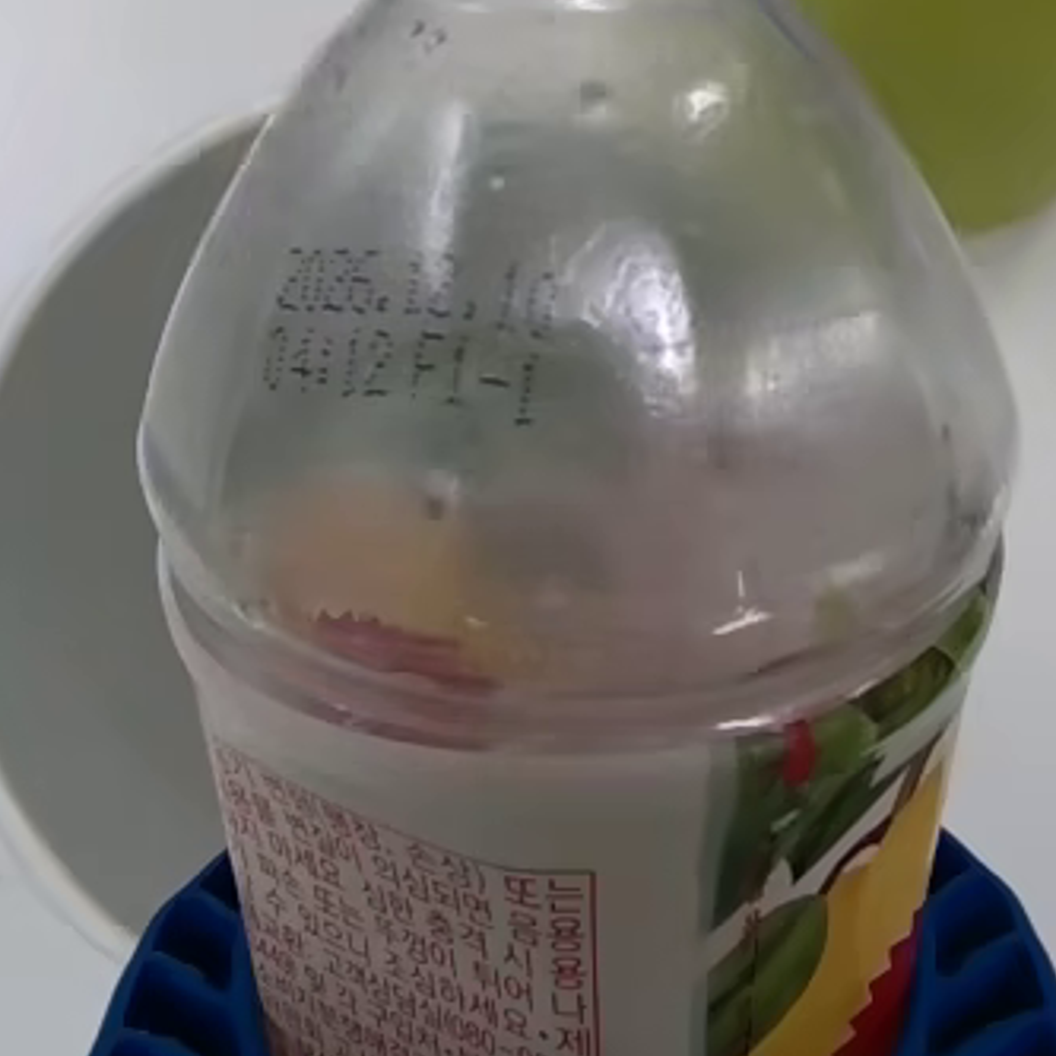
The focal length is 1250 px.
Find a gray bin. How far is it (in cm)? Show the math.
Location: (39, 566)
Edges: (71, 883), (107, 218)
Size in the image = sqrt((107 - 71)**2 + (883 - 218)**2) = 666 px
Actual size ~ 13.8 cm
Depth = focal length * actual size / size in the image = 1250 * 13.8 / 666 = 25.9 cm
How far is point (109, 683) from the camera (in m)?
0.30
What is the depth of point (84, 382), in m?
0.28
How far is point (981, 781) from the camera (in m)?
0.46
